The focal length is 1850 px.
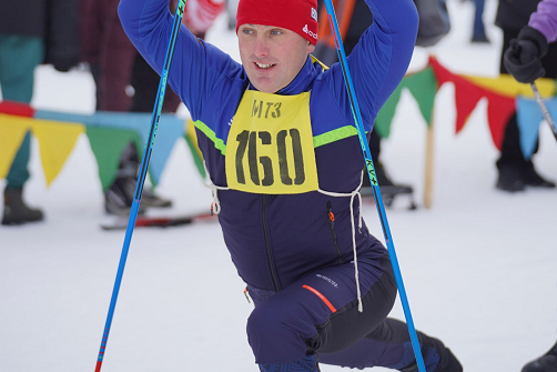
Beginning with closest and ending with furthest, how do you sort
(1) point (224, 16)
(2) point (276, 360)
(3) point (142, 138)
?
(2) point (276, 360) → (3) point (142, 138) → (1) point (224, 16)

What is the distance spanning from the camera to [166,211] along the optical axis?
34.9 feet

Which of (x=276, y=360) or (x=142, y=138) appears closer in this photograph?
(x=276, y=360)

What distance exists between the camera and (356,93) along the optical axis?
4.74m

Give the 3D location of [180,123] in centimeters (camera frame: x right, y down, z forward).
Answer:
(-51, -32, 958)

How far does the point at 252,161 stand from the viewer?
4639 millimetres

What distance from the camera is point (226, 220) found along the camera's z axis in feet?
15.7

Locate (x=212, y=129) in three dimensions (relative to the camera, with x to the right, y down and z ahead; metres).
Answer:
(-0.17, -0.15, 4.81)

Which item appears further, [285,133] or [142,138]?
[142,138]

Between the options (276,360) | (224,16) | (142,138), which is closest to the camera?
(276,360)

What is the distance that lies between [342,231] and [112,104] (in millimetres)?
5604

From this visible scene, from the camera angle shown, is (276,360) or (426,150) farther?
(426,150)

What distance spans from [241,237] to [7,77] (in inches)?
213

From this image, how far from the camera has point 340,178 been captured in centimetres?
469

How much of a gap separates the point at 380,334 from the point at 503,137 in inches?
269

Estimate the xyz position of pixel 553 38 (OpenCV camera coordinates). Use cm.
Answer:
(96, -52, 646)

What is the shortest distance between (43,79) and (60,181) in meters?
6.78

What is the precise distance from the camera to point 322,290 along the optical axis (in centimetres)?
450

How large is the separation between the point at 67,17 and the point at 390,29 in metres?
5.62

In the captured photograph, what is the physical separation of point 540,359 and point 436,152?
7906mm

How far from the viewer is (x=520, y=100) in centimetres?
1081

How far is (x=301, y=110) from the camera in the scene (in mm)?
4677

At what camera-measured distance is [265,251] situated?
4.70 metres
